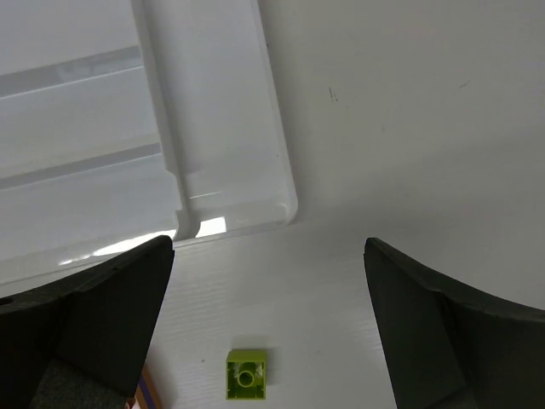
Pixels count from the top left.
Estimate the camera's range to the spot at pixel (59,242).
It's 28.4 cm away.
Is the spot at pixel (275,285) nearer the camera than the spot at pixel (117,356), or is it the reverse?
Should be the spot at pixel (117,356).
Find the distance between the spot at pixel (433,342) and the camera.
8.2 cm.
